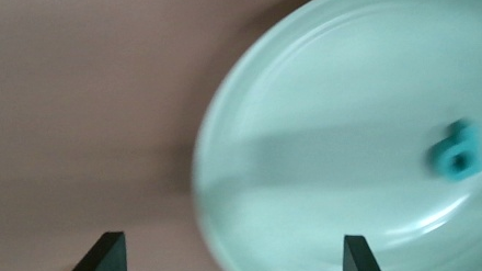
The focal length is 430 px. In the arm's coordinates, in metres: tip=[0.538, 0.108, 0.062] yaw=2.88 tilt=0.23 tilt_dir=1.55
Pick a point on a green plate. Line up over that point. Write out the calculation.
Green plate: pixel (324, 125)
Where the gripper would land: (237, 173)
Error right in the image ≈ 0.045 m
Error up in the image ≈ 0.024 m
Image right, in the arm's axes = (cos(yaw), sin(yaw)) = (cos(2.88), sin(2.88)) = (-0.966, 0.259)
Image up, in the arm's axes = (-sin(yaw), cos(yaw)) = (-0.259, -0.966)
Move = error right × image right + error up × image up = 0.045 × (-0.966, 0.259) + 0.024 × (-0.259, -0.966) = (-0.050, -0.012) m
Target = tip + move = (0.538, 0.108) + (-0.050, -0.012) = (0.488, 0.096) m
Length of the move = √((-0.050)² + (-0.012)²) = 0.051 m
Already lined up (within 0.02 m)? 0.051 ≥ 0.02, so no
